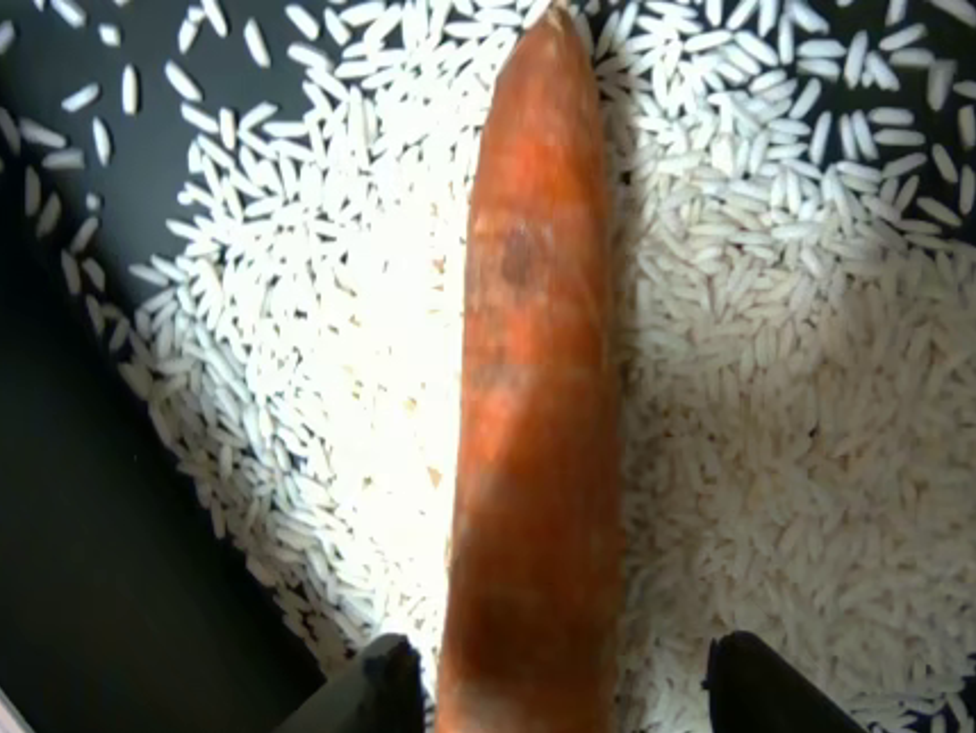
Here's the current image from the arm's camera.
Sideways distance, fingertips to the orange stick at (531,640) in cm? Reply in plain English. Relative to the jaws, the side-to-side position of the orange stick at (531,640) is 0.3 centimetres left.
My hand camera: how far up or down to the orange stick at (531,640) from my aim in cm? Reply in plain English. For the arm to point straight at the orange stick at (531,640), its up/down shift in the gripper's own frame is 0.2 centimetres up.
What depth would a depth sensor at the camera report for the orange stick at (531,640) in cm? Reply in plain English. Along the camera's viewing axis, the orange stick at (531,640) is 9.8 centimetres out.
